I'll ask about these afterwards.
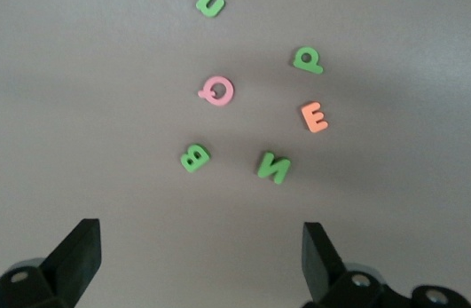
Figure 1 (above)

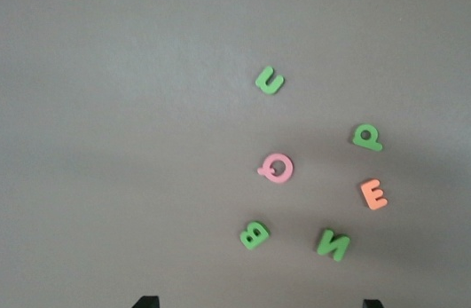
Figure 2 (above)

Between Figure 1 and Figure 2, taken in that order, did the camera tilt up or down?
Up
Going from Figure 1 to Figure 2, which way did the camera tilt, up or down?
Up
